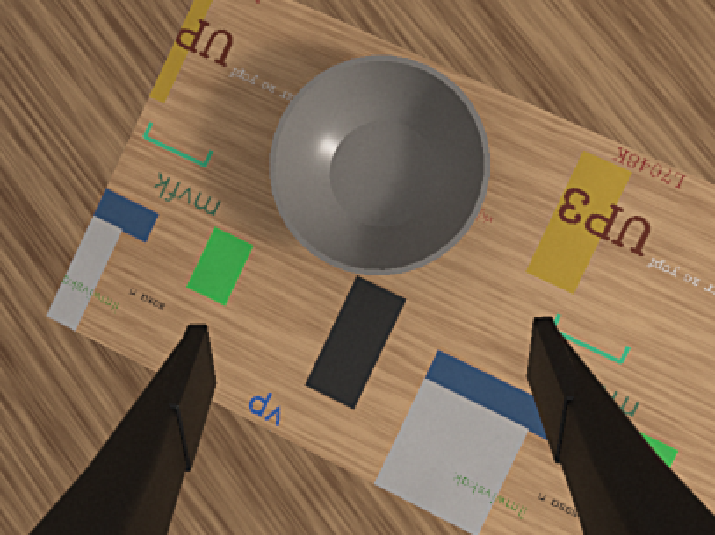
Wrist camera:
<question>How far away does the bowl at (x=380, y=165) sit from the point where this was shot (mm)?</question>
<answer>366 millimetres</answer>
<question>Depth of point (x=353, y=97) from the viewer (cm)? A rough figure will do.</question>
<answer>36 centimetres</answer>
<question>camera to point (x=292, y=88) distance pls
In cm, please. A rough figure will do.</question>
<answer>38 centimetres</answer>
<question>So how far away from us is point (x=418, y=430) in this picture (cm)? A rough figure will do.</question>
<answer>37 centimetres</answer>
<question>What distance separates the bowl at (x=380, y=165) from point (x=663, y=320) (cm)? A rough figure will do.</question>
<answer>17 centimetres</answer>
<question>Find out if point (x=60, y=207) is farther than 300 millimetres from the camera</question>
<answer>yes</answer>
